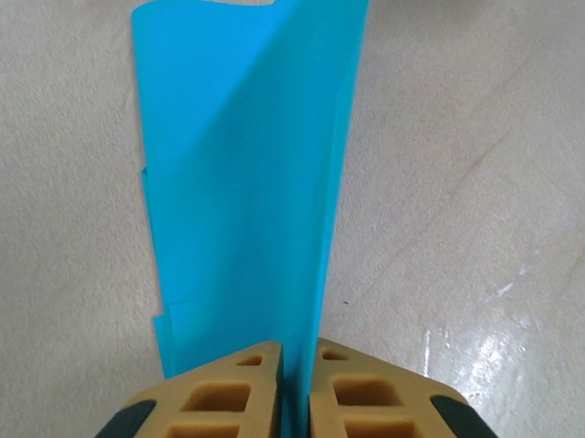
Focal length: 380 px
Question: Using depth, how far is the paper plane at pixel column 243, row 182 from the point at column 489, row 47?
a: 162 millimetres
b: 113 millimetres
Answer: b

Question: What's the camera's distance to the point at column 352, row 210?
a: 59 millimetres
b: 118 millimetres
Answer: b

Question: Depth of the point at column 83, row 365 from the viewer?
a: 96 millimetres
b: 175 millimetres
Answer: a

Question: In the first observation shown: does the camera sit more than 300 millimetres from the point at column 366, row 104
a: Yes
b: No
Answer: b

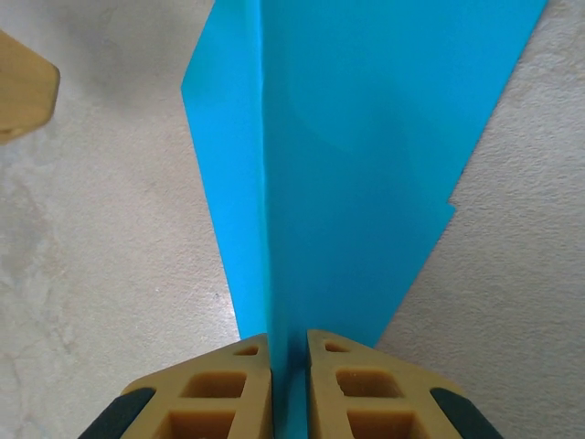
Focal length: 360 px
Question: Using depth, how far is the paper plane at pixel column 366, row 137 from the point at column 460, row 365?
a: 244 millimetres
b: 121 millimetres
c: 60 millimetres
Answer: c

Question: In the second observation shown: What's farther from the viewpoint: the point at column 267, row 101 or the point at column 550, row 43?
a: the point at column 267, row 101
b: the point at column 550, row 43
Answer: a

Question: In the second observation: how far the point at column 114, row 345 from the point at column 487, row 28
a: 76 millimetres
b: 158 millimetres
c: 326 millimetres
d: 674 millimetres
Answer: b

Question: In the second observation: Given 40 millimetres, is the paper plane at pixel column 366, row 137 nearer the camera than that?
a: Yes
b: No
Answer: b

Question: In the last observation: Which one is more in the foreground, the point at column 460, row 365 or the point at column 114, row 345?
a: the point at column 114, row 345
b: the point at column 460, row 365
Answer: b

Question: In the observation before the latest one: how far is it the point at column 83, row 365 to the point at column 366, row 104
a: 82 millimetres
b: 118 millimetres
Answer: b

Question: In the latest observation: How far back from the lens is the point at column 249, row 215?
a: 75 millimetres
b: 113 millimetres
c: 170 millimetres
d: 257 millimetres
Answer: b

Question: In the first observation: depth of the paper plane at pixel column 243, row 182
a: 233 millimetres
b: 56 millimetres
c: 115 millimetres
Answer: c

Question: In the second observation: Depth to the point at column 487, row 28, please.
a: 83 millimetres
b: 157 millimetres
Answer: a

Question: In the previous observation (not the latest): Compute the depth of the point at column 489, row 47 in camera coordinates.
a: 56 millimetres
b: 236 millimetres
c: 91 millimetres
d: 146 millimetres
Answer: d

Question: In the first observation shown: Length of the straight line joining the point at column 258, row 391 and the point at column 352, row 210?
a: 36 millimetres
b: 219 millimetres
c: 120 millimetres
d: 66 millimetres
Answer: d

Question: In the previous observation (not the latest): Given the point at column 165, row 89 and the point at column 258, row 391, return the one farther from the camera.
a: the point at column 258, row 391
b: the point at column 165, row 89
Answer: b

